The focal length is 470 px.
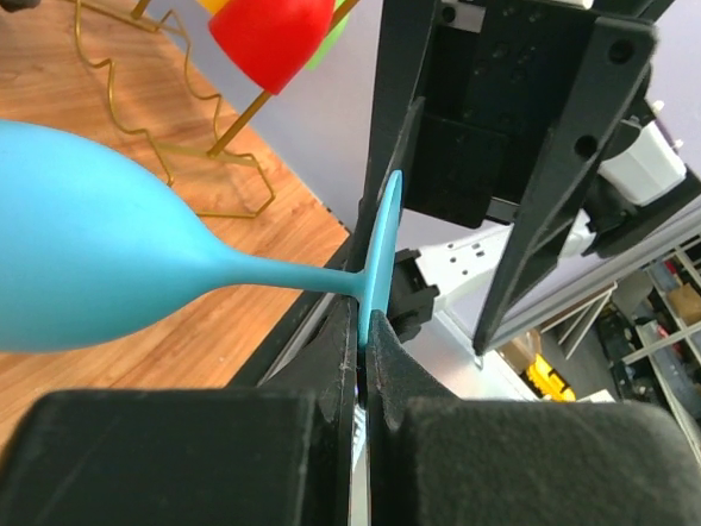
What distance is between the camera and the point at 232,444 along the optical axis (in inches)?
1.26

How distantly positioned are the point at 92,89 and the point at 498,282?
1.784 ft

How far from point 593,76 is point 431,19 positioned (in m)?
0.061

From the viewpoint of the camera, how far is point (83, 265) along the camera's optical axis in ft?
0.427

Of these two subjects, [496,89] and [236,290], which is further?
[236,290]

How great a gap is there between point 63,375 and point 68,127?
268 millimetres

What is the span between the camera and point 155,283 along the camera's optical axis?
140mm

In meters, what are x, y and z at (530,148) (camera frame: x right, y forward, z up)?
(0.076, 0.193, 0.049)

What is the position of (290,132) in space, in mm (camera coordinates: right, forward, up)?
(-103, 810, 227)

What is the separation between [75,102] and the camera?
500mm

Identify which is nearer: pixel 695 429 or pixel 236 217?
pixel 236 217

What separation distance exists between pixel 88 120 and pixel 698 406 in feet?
15.738

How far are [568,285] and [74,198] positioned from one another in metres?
0.777

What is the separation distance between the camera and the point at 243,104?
2.668ft

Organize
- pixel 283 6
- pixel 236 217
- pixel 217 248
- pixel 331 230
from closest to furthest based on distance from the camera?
pixel 217 248
pixel 283 6
pixel 236 217
pixel 331 230

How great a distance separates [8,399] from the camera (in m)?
0.309

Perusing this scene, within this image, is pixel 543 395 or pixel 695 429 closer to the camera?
pixel 543 395

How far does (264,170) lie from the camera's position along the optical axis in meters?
0.692

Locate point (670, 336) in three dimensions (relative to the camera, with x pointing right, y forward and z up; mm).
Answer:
(3042, 4284, -695)

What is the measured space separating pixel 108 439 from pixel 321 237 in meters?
0.669

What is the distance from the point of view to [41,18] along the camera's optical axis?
53.6cm

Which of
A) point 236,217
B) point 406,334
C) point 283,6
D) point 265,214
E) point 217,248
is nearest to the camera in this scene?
point 217,248

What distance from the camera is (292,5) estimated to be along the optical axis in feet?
1.217
